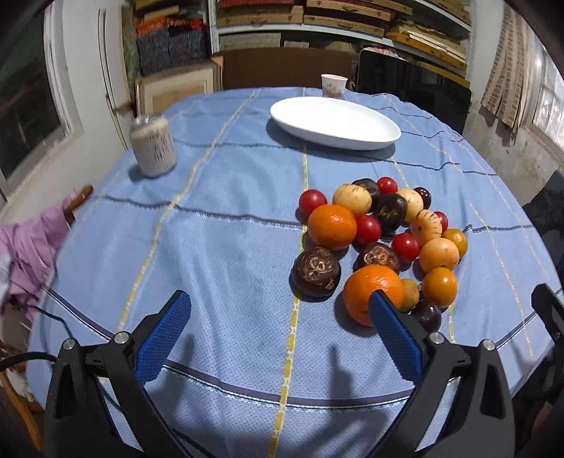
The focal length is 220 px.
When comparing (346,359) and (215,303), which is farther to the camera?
(215,303)

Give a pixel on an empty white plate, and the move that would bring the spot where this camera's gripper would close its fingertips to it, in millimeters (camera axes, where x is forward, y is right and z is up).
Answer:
(335, 121), offset (275, 120, 269)

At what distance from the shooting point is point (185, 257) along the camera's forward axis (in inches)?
7.57

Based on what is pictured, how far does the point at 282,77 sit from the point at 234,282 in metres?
1.387

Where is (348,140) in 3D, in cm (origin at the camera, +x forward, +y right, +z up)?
(28.4, 10.1, 13.5)

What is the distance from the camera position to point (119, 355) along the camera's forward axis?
2.06 inches

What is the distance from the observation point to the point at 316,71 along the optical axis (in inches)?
42.55

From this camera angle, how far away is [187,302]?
10.7cm

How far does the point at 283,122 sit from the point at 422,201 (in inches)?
9.43

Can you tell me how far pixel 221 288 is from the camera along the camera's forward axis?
176 mm

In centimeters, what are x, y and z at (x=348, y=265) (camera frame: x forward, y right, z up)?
(19.2, 6.4, -3.0)

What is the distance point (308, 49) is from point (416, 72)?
2.895 feet

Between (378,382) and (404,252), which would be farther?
(404,252)

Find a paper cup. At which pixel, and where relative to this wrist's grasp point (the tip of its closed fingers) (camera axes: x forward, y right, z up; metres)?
(333, 84), offset (0.329, 0.144, 0.424)

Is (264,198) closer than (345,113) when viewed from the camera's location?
Yes

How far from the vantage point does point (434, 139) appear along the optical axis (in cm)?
40.6

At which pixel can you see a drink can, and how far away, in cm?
[153,146], 25.0 cm

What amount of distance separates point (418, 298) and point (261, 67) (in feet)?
4.740

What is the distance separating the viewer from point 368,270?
143 millimetres

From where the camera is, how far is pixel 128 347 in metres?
0.058
